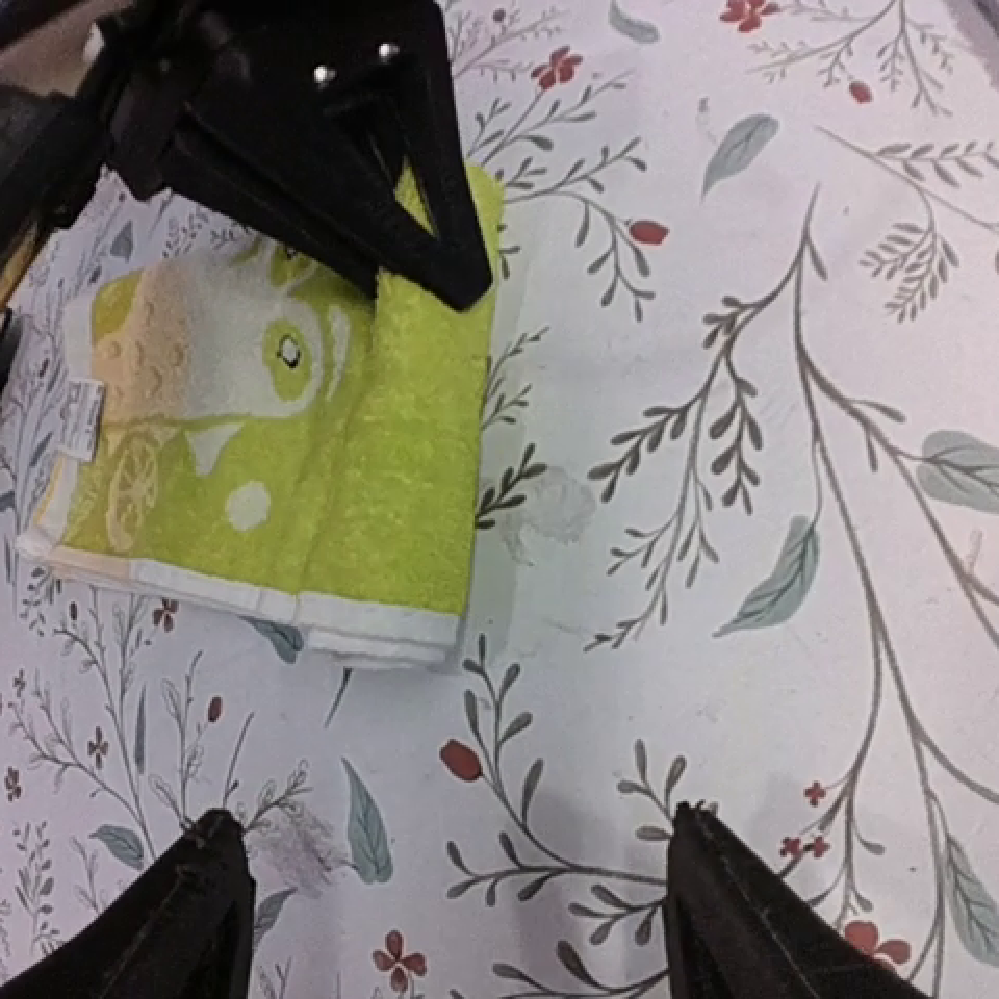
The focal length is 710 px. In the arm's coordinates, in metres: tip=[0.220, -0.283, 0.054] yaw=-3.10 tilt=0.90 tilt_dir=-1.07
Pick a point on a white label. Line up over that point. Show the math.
White label: at (84, 396)
Where the gripper would land: (578, 810)
Gap right in the image ~ -0.187 m
Gap up in the image ~ 0.136 m
Image right, in the arm's axes = (cos(yaw), sin(yaw)) = (cos(-3.10), sin(-3.10)) = (-0.999, -0.042)
Image up, in the arm's axes = (-sin(yaw), cos(yaw)) = (0.042, -0.999)
Move = gap right * image right + gap up * image up = -0.187 * (-0.999, -0.042) + 0.136 * (0.042, -0.999) = (0.193, -0.128) m
Goal = tip + move = (0.220, -0.283) + (0.193, -0.128) = (0.413, -0.411) m
Length of the move = sqrt(0.193**2 + (-0.128)**2) = 0.232 m
Lined up to begin with (within 0.02 m)? 0.232 >= 0.02, so no
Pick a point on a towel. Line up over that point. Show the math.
Towel: at (269, 458)
Where the gripper would land: (578, 810)
Gap right in the image ~ -0.080 m
Gap up in the image ~ 0.089 m
Image right, in the arm's axes = (cos(yaw), sin(yaw)) = (cos(-3.10), sin(-3.10)) = (-0.999, -0.042)
Image up, in the arm's axes = (-sin(yaw), cos(yaw)) = (0.042, -0.999)
Move = gap right * image right + gap up * image up = -0.080 * (-0.999, -0.042) + 0.089 * (0.042, -0.999) = (0.084, -0.086) m
Goal = tip + move = (0.220, -0.283) + (0.084, -0.086) = (0.304, -0.369) m
Length of the move = sqrt(0.084**2 + (-0.086)**2) = 0.120 m
Lined up to begin with (within 0.02 m)? 0.120 >= 0.02, so no
